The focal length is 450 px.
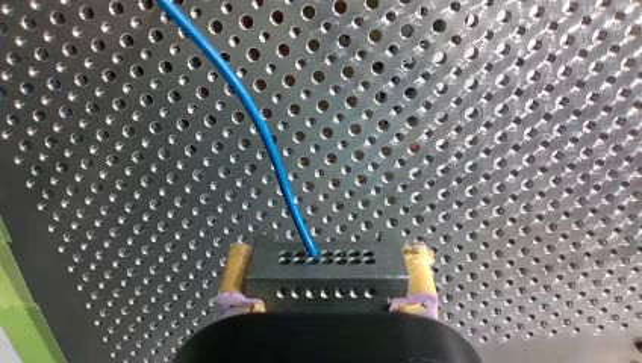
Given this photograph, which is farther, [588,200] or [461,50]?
[588,200]

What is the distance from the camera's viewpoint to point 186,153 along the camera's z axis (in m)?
0.33

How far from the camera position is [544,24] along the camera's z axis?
0.29 meters

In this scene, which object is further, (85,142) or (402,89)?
(85,142)

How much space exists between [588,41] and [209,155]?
0.865ft

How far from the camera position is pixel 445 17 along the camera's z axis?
28.6 cm

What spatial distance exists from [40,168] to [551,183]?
0.38 m

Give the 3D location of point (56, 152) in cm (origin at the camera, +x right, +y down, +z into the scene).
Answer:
(-19.4, -3.1, 33.5)

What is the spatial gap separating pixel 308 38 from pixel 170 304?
0.26 m

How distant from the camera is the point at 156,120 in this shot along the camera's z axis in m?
0.32

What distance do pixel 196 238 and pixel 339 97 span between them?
0.16 m

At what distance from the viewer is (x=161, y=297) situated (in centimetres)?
39.5

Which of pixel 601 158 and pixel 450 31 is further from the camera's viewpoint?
pixel 601 158

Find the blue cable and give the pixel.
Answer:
[261, 130]

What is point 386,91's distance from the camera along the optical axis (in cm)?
30.9

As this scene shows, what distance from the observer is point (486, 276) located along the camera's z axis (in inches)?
14.81

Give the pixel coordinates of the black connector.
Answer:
(321, 291)

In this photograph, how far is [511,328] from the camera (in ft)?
1.32

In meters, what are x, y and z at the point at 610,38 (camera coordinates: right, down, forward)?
(0.183, -0.099, 0.290)
